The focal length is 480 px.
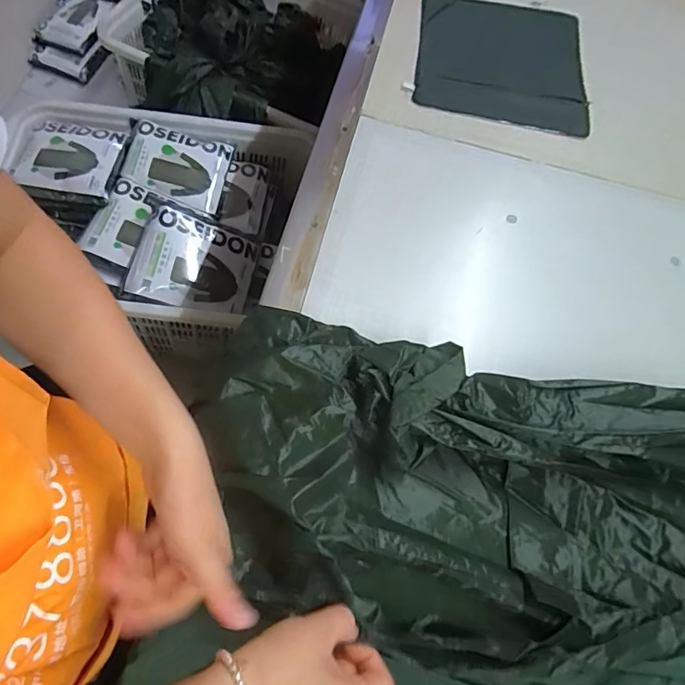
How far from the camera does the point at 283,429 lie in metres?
0.469

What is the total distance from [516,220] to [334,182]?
0.250 meters

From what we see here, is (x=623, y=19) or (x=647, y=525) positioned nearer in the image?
(x=647, y=525)

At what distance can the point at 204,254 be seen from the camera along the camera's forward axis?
3.500 ft

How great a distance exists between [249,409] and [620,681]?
0.408 m

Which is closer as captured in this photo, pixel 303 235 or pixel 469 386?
pixel 469 386

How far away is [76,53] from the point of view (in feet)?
5.486

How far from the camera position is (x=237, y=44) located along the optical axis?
1.448 m

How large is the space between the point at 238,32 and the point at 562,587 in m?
1.569

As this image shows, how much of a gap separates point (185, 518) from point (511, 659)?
293mm

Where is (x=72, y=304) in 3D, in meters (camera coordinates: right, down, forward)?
(-0.188, -0.026, 0.315)

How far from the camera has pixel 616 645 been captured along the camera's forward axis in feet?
1.450

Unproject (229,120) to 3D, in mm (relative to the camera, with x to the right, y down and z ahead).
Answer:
(-300, -579, 1244)

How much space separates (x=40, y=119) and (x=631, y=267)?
1.315 meters

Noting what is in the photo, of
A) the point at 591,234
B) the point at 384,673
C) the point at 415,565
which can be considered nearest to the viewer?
the point at 384,673

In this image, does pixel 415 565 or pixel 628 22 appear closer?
pixel 415 565

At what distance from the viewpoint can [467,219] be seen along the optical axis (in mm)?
678

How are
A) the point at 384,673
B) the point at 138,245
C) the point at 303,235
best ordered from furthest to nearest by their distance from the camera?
the point at 138,245, the point at 303,235, the point at 384,673

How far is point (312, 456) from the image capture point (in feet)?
1.524

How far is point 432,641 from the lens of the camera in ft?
1.236

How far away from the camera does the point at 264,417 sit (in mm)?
477

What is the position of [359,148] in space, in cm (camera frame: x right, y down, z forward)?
(1.9, -27.8, 70.8)

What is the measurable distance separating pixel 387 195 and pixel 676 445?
16.64 inches
